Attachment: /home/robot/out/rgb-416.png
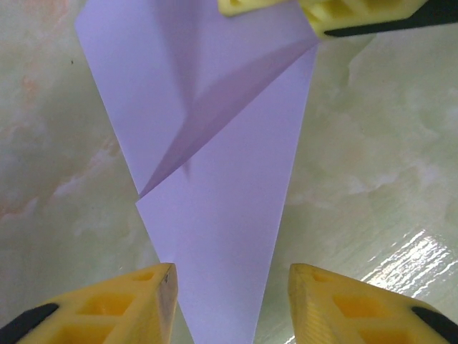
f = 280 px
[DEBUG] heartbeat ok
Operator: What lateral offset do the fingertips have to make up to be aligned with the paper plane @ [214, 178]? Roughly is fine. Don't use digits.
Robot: left by nine millimetres
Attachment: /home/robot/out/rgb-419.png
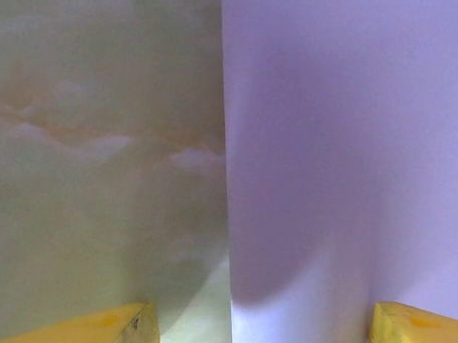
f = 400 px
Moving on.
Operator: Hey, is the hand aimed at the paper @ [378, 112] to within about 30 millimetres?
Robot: no
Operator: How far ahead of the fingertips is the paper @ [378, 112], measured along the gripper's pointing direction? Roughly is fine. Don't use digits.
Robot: twenty-one millimetres
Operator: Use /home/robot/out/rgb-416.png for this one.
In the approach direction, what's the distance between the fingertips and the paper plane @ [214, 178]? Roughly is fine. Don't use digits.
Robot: forty-two millimetres
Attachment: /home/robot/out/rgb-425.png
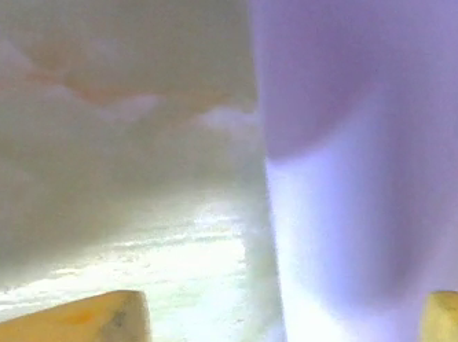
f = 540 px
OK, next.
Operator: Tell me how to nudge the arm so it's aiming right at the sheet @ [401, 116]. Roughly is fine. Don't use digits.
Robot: right by twenty-seven millimetres, up by eleven millimetres
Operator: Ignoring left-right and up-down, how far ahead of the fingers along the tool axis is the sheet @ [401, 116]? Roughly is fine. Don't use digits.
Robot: forty-two millimetres
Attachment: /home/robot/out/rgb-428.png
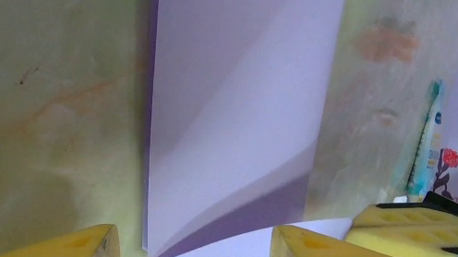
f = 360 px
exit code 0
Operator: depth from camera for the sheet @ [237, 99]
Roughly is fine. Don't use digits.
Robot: one hundred thirty-one millimetres
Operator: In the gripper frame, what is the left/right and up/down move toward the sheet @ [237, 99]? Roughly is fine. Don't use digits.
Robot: right by fifteen millimetres, up by eleven millimetres
